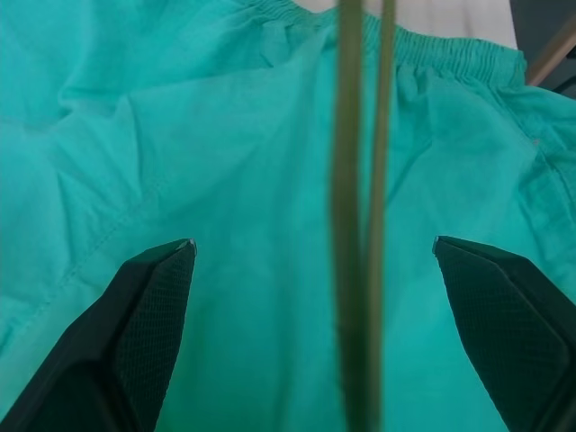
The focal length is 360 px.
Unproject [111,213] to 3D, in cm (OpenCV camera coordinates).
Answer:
(-6.6, -0.2, 13.1)

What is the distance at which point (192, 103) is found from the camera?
16.8cm

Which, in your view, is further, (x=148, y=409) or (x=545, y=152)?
(x=545, y=152)

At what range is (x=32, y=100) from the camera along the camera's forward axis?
16.1 cm

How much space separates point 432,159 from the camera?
180 millimetres

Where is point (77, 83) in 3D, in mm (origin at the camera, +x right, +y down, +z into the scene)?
(-101, -65, 169)

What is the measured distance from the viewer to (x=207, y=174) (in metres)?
0.150

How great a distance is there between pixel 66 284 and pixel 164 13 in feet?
0.543

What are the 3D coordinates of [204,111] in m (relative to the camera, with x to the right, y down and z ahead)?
(-0.039, -0.050, 0.166)

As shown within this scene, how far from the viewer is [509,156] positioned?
0.570 feet

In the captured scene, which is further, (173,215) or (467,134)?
(467,134)

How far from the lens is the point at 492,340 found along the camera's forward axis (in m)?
0.077

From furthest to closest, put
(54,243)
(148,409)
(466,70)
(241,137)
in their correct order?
1. (466,70)
2. (241,137)
3. (54,243)
4. (148,409)

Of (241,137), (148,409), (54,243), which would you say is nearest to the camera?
(148,409)

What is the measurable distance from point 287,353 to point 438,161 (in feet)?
0.391

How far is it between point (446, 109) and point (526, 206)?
0.211 feet

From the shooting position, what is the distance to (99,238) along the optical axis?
12.5 cm

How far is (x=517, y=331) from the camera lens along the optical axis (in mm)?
69

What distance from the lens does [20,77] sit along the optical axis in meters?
0.165

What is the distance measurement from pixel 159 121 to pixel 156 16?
8.6 cm

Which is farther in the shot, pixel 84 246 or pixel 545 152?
pixel 545 152

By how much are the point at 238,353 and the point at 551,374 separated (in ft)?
0.314

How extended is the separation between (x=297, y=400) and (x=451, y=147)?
141mm
